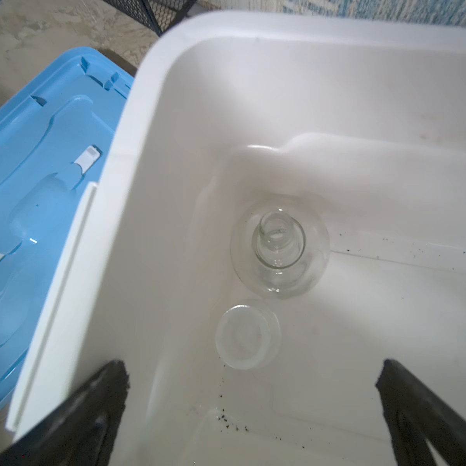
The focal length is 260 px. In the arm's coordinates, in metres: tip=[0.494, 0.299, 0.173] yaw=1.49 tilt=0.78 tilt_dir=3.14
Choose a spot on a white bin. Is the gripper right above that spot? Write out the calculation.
White bin: pixel (450, 141)
Going straight down, the gripper lands at: (263, 345)
Offset right in the image ≈ 0.102 m
Offset up in the image ≈ 0.101 m
Image right, in the arm's axes = (cos(yaw), sin(yaw)) = (cos(1.49), sin(1.49)) = (0.081, 0.997)
Image up, in the arm's axes = (-sin(yaw), cos(yaw)) = (-0.997, 0.081)
Move = offset right × image right + offset up × image up = 0.102 × (0.081, 0.997) + 0.101 × (-0.997, 0.081) = (-0.092, 0.110) m
Target = tip + move = (0.494, 0.299) + (-0.092, 0.110) = (0.402, 0.409) m
Length of the move = √((-0.092)² + 0.110²) = 0.143 m
Lined up (within 0.02 m)? 0.143 ≥ 0.02, so no
